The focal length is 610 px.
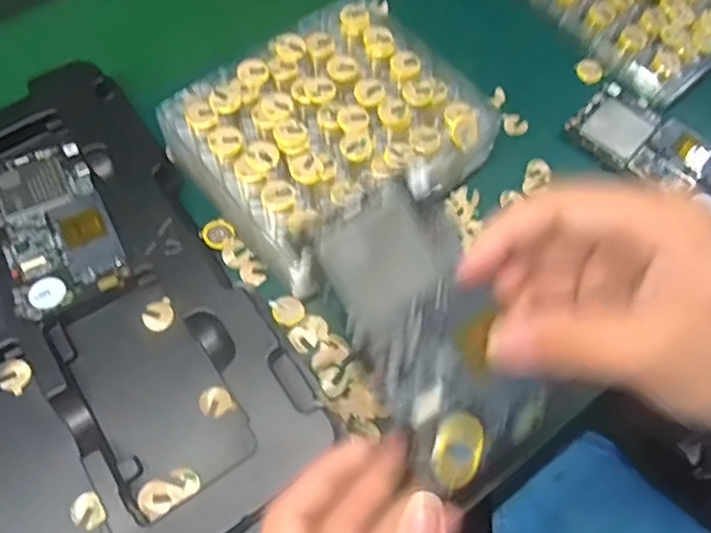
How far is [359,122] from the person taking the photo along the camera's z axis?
38.2cm

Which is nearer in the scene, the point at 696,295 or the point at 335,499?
the point at 696,295

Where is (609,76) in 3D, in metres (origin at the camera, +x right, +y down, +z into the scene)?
(0.200, -0.150, 0.477)

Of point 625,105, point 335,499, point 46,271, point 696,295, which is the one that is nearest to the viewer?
point 696,295

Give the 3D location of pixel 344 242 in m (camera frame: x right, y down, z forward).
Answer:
(-0.004, -0.009, 0.240)

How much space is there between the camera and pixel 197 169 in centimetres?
38.7

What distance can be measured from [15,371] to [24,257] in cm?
6.8

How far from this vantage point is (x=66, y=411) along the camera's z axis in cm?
34.5

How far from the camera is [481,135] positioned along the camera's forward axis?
39.4 cm

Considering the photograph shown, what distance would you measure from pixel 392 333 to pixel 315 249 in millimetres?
46

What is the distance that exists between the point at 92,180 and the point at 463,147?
0.243 m

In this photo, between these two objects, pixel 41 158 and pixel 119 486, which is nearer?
pixel 119 486

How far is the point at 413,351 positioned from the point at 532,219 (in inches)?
2.81

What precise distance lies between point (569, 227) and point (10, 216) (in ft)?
1.099

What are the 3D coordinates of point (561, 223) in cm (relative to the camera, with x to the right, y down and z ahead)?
(8.2, -1.7, 24.0)

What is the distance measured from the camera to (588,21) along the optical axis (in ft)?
1.544

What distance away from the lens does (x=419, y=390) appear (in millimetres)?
248

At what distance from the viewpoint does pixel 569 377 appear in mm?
244

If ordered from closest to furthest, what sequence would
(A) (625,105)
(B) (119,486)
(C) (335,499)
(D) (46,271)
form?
(C) (335,499) < (B) (119,486) < (D) (46,271) < (A) (625,105)

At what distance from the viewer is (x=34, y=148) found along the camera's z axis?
417 mm

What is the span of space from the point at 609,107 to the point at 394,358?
0.318 m

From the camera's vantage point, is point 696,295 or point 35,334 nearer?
point 696,295

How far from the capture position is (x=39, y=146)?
1.370 ft
